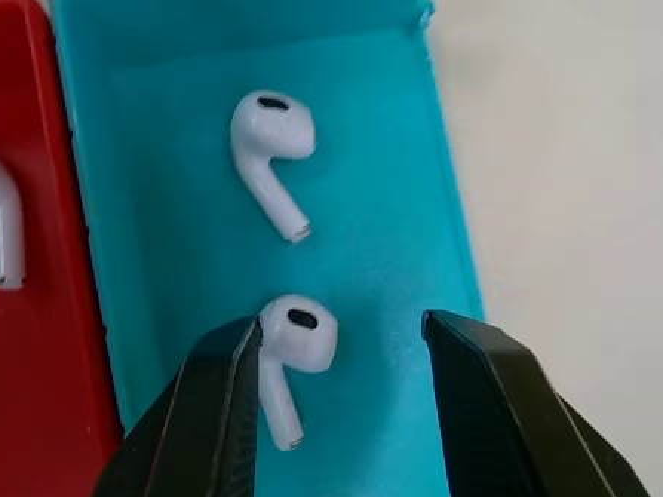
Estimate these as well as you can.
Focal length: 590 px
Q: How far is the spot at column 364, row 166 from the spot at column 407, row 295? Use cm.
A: approx 3.1 cm
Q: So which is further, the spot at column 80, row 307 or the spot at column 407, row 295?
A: It would be the spot at column 407, row 295.
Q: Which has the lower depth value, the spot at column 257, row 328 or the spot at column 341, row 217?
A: the spot at column 257, row 328
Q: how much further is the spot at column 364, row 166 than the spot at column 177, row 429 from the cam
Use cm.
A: That's about 7.2 cm.
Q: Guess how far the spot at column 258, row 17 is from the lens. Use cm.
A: Its depth is about 12.2 cm.
